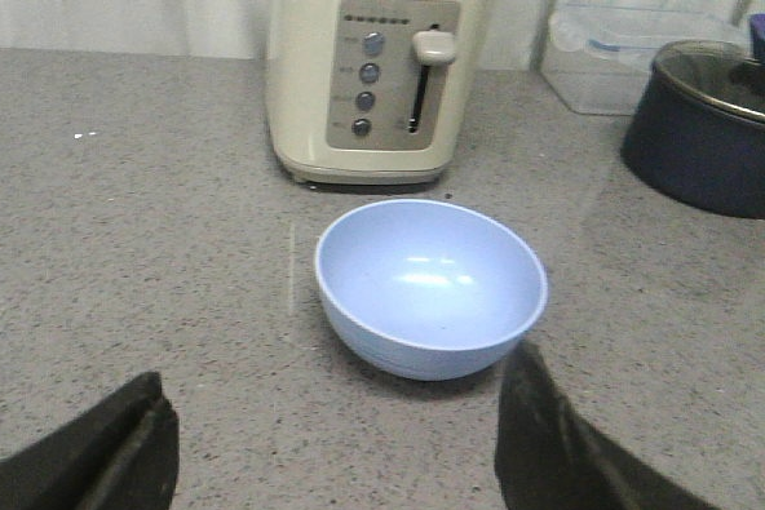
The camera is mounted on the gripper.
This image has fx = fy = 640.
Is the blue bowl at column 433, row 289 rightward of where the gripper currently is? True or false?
true

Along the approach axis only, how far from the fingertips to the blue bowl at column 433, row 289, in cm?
Roughly 28.7cm ahead of the tips.

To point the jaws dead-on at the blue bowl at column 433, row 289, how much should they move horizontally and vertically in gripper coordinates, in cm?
Go 5.7cm right and 7.6cm down.

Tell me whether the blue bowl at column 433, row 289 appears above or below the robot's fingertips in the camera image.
In the camera image, the blue bowl at column 433, row 289 is above the robot's fingertips.

